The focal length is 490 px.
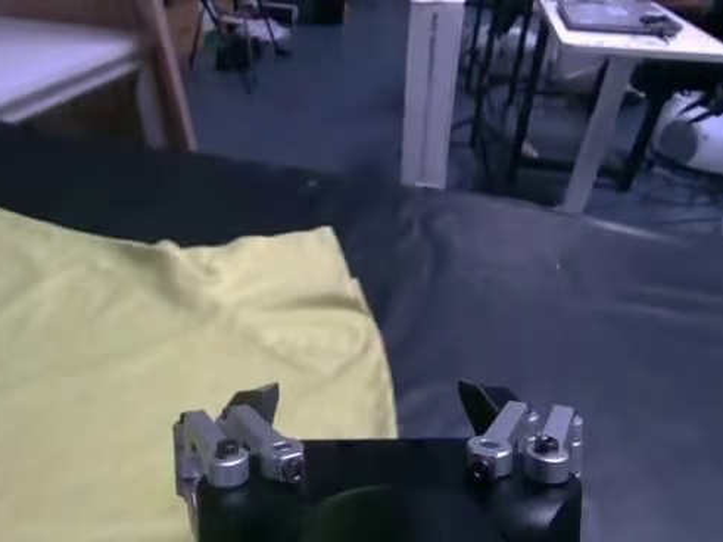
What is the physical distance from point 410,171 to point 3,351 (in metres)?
1.034

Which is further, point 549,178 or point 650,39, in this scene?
point 549,178

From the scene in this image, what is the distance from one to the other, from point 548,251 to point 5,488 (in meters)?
0.470

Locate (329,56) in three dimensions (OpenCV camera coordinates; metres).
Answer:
(-0.257, -1.682, 3.828)

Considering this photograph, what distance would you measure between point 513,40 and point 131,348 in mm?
3645

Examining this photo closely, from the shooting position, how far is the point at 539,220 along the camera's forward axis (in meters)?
0.526

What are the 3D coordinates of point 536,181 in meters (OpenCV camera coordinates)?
(0.821, -0.417, 2.306)

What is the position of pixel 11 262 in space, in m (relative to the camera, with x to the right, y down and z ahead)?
(-0.328, -0.008, 0.440)

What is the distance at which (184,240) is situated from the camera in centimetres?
48.3

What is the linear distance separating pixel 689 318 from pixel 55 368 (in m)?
0.506

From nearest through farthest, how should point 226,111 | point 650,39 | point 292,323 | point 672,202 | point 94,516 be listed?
point 94,516 < point 292,323 < point 650,39 < point 672,202 < point 226,111

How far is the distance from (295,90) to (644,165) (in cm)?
212.3

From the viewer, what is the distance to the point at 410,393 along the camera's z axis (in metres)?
0.344

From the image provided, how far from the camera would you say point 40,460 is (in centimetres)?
29.2

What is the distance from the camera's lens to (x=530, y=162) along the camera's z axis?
2.303 m

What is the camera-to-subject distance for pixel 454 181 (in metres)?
2.292

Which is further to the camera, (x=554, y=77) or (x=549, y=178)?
(x=554, y=77)

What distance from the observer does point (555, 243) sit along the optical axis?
49.4 centimetres

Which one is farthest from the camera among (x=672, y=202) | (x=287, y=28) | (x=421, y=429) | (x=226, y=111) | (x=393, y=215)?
(x=287, y=28)

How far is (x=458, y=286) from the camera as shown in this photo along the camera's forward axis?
17.28 inches

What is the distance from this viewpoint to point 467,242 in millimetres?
491

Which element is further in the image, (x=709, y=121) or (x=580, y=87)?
(x=580, y=87)

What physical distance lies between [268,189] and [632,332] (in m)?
0.397
